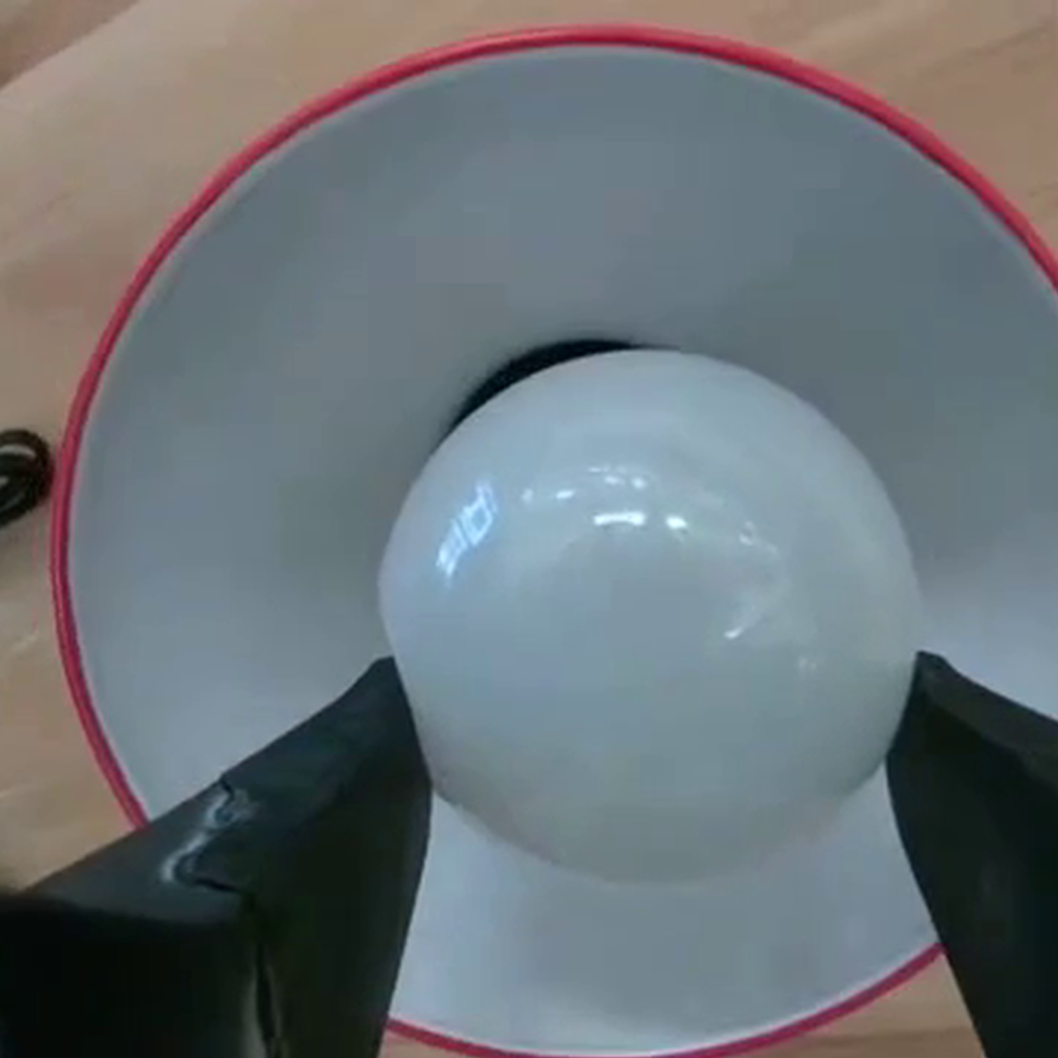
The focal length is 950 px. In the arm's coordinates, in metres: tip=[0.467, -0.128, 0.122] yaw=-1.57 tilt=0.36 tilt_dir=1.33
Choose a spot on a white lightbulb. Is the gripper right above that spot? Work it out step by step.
White lightbulb: pixel (652, 602)
Spot straight below the gripper: (664, 694)
Offset right in the picture ≈ 0.003 m
Offset up in the picture ≈ 0.018 m
Picture right, in the arm's axes = (cos(yaw), sin(yaw)) = (cos(-1.57), sin(-1.57)) = (0.001, -1.000)
Picture up, in the arm's axes = (-sin(yaw), cos(yaw)) = (1.000, 0.001)
Move = offset right × picture right + offset up × picture up = 0.003 × (0.001, -1.000) + 0.018 × (1.000, 0.001) = (0.018, -0.003) m
Goal = tip + move = (0.467, -0.128) + (0.018, -0.003) = (0.485, -0.131) m
Length of the move = √(0.018² + (-0.003)²) = 0.018 m
Lined up (within 0.02 m)? 0.018 < 0.02, so yes
